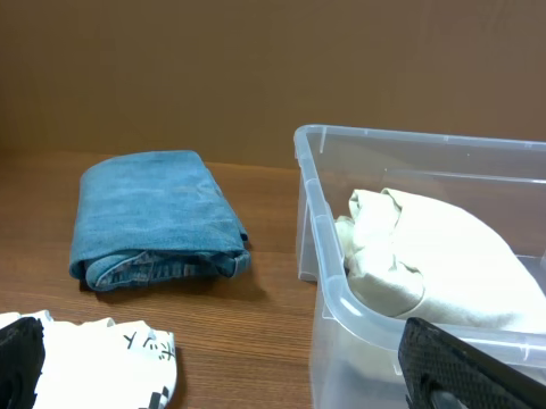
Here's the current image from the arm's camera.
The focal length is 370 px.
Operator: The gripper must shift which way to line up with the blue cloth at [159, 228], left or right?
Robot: left
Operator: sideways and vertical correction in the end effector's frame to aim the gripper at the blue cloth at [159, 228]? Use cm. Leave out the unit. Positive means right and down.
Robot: [-6.3, 10.6]
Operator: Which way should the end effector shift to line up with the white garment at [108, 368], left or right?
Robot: left
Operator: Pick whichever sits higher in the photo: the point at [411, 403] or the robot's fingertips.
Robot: the robot's fingertips
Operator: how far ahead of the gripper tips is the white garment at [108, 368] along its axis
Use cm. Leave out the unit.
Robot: 10.0
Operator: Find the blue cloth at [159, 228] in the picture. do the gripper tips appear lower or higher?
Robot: lower
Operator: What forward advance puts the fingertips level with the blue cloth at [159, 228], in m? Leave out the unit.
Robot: 0.241
